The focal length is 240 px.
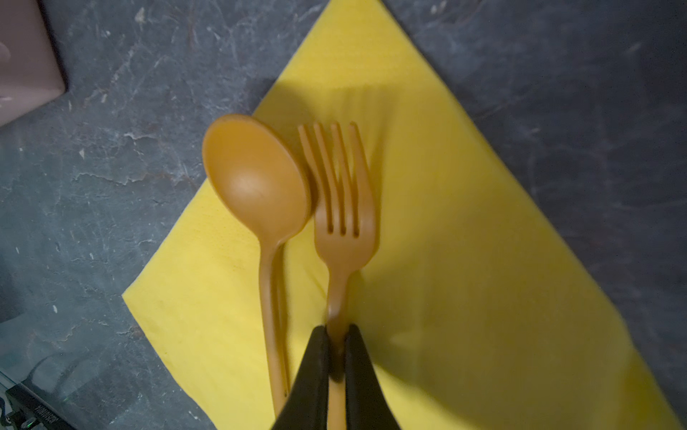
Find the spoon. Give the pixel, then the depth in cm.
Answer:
[268,268], 9.5 cm

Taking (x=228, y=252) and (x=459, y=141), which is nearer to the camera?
(x=459, y=141)

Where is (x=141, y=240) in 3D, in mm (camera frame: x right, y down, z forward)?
(-112, 19, 138)

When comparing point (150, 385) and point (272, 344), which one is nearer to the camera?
point (272, 344)

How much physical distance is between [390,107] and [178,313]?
0.15m

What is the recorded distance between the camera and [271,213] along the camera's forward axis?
0.275ft

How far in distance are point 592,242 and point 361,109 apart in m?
0.07

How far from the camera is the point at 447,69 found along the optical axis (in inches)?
2.58

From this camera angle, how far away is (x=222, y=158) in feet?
0.27

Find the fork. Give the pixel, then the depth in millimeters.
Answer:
(340, 238), 82 millimeters

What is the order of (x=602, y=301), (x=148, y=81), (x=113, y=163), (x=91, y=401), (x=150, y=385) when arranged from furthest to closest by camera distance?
(x=91, y=401) → (x=150, y=385) → (x=113, y=163) → (x=148, y=81) → (x=602, y=301)

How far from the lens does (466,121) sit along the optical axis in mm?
66

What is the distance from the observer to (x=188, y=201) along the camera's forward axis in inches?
4.56

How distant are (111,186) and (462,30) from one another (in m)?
0.18

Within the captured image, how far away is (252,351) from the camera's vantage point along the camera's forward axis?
12.0 cm

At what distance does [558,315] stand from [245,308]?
0.12 meters

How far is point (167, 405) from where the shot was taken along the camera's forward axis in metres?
0.17

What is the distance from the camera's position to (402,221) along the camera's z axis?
7.8cm

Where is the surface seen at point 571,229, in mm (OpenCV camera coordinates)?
(62, 6, 63)
